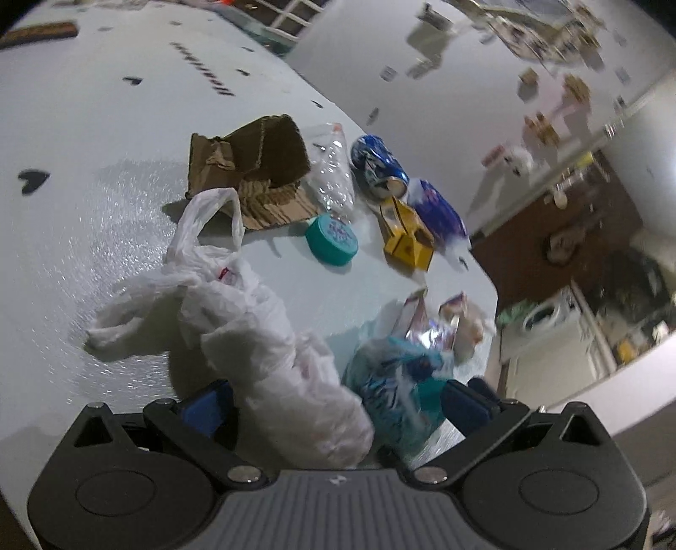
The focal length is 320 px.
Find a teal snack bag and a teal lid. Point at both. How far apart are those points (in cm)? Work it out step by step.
Teal snack bag: at (397, 394), depth ≈ 18.1 cm
Teal lid: at (332, 239), depth ≈ 26.9 cm
Gap across the image ≈ 11.7 cm
Depth gap = 26.9 - 18.1 = 8.8 cm
Distance = √(gap across the image² + depth gap²) = √(11.7² + 8.8²) = 14.6 cm
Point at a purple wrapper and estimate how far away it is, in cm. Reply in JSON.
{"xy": [437, 214], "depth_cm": 46.8}
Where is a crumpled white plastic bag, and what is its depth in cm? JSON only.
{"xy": [237, 322], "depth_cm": 12.9}
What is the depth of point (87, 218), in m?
0.15
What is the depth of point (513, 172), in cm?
88.6
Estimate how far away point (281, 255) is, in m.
0.24
